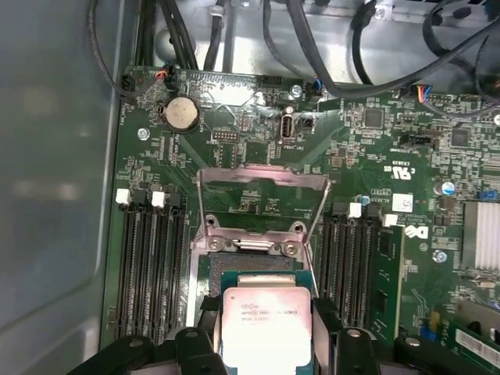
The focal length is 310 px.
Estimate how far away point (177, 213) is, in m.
0.191
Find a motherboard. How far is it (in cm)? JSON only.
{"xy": [245, 172], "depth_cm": 19.7}
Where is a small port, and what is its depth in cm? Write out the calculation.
Position in the image: (287, 121)
Edge pixels: (286, 115), (286, 138)
Size in the image = 138 - 115 = 23 px
Physical size ≈ 1.5 cm
Depth = focal length × physical size / size in the image = 310 × 1.5 / 23 = 20.2 cm
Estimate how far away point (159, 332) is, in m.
0.193
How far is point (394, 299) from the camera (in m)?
0.167
